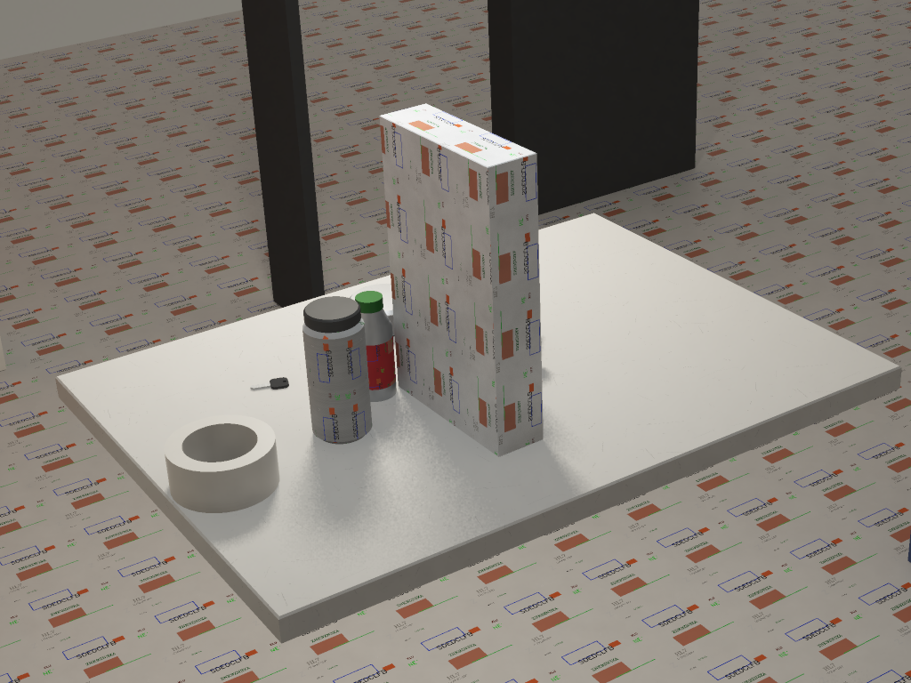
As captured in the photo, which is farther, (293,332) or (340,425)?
(293,332)

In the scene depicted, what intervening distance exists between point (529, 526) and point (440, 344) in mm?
235

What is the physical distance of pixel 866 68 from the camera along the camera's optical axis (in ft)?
17.83

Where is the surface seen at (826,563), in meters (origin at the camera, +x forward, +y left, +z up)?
(2.926, -0.674, -0.403)

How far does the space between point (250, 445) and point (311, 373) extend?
0.316 ft

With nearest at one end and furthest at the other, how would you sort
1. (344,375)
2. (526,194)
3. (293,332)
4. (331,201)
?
(526,194)
(344,375)
(293,332)
(331,201)

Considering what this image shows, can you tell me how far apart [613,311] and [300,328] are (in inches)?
14.92

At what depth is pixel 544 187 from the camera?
4.40m

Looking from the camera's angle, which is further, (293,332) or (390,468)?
(293,332)

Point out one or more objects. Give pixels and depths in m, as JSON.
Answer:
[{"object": "bottle", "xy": [378, 346], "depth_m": 1.744}, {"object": "jar", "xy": [336, 369], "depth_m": 1.649}]

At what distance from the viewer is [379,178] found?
15.514ft

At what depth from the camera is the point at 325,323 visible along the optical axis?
64.08 inches

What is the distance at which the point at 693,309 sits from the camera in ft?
6.38

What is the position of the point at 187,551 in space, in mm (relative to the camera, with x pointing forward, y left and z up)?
(3050, 508, -399)

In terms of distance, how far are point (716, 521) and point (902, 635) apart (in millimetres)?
449

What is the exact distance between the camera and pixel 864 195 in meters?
4.45

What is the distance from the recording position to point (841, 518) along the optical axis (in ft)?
10.01

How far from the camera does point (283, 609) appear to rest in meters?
1.44
